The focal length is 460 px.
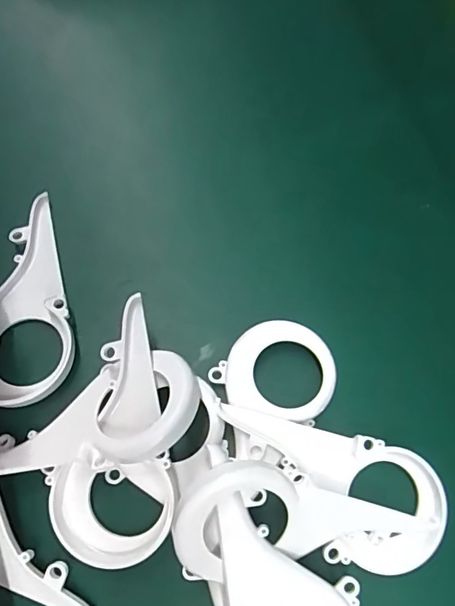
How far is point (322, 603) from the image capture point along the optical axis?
0.14m

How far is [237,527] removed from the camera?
0.14 m

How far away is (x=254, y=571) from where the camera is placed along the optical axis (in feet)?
0.47

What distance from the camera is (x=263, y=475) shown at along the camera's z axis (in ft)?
0.47

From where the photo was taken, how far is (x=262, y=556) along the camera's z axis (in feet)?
0.47

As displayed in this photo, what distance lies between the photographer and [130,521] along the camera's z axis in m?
0.17

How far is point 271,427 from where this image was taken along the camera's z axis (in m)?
0.17

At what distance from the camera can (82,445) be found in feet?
0.53

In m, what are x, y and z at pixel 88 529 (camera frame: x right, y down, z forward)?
(-0.049, 0.085, 0.164)

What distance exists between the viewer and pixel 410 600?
0.529ft
